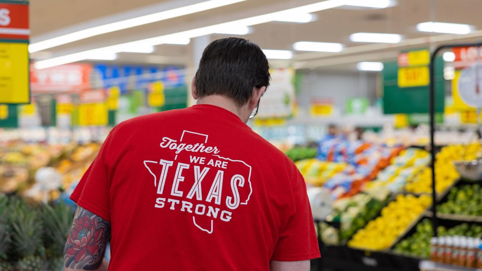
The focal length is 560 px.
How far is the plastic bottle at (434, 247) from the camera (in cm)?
428.9
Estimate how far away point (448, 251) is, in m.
4.172
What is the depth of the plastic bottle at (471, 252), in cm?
404.3
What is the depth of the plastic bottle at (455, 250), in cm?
411.7
